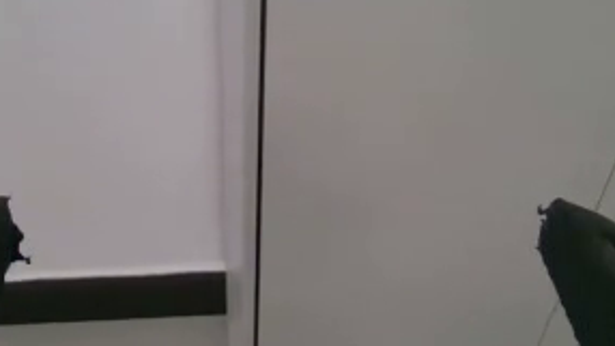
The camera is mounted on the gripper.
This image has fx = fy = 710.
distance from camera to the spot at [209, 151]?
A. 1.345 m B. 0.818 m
B. 0.818 m
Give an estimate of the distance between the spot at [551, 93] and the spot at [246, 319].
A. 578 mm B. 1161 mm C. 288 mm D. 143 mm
C. 288 mm
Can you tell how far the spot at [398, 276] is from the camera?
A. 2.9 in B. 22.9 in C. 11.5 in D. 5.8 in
B. 22.9 in
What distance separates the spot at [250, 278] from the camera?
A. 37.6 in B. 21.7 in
B. 21.7 in
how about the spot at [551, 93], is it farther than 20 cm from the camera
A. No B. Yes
B. Yes
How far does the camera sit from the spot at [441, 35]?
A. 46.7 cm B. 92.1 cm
A. 46.7 cm
